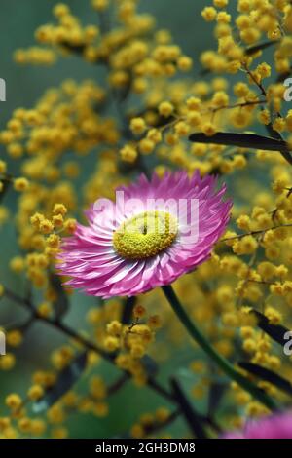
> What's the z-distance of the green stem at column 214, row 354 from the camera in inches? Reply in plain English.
Along the camera's viewing axis, the green stem at column 214, row 354 is 7.7 inches out.
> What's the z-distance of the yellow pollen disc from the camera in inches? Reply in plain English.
Along the camera's viewing axis, the yellow pollen disc is 7.9 inches out.
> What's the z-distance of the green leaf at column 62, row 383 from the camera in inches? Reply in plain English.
Along the camera's viewing axis, the green leaf at column 62, row 383 is 9.0 inches out.
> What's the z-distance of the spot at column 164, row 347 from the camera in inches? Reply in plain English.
Along the camera's viewing axis, the spot at column 164, row 347 is 11.2 inches out.
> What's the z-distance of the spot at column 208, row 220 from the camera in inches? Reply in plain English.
Along the camera's viewing axis, the spot at column 208, row 220 is 7.7 inches out.
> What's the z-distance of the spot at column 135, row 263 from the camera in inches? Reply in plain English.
Along the camera's viewing axis, the spot at column 135, row 263 is 7.8 inches out.
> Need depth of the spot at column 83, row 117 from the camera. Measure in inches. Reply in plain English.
The spot at column 83, row 117 lies at roughly 10.4 inches from the camera.
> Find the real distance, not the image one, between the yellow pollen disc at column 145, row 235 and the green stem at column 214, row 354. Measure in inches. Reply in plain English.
As the crow flies, the yellow pollen disc at column 145, row 235 to the green stem at column 214, row 354 is 1.0 inches.
